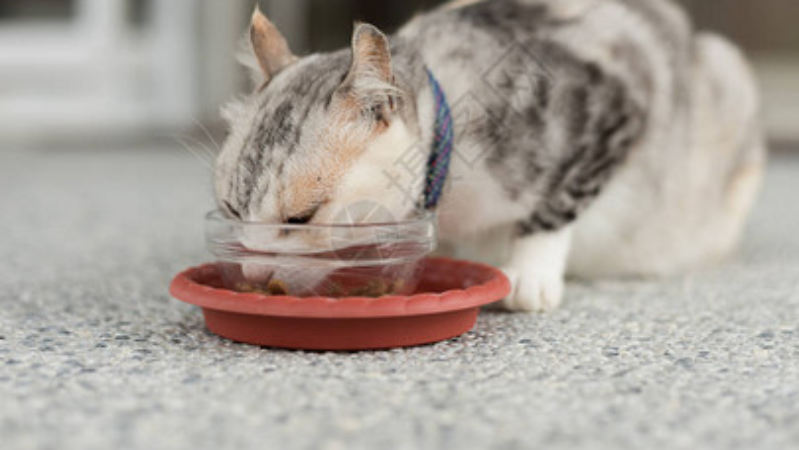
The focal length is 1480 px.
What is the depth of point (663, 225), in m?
1.038
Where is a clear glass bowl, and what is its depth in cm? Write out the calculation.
Pixel: (320, 255)
Endpoints: (210, 251), (429, 253)
Apparent size = √((429 − 210)² + (253 − 251)²) = 219 px
Actual size ≈ 12.0 cm
Distance from the camera = focal length × actual size / apparent size = 1480 × 12.0 / 219 = 81.1 cm
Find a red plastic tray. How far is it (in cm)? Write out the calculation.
Pixel: (348, 316)
Endpoints: (174, 297), (509, 289)
Apparent size = √((509 − 174)² + (297 − 289)²) = 335 px
Actual size ≈ 17.8 cm
Distance from the camera = focal length × actual size / apparent size = 1480 × 17.8 / 335 = 78.6 cm
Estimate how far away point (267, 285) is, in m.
0.814
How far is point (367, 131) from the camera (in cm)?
81.6
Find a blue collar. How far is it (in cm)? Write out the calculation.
Pixel: (438, 147)
Endpoints: (429, 70), (433, 208)
Apparent size = √((433 − 429)² + (208 − 70)²) = 138 px
Actual size ≈ 7.9 cm
Distance from the camera = focal length × actual size / apparent size = 1480 × 7.9 / 138 = 84.7 cm
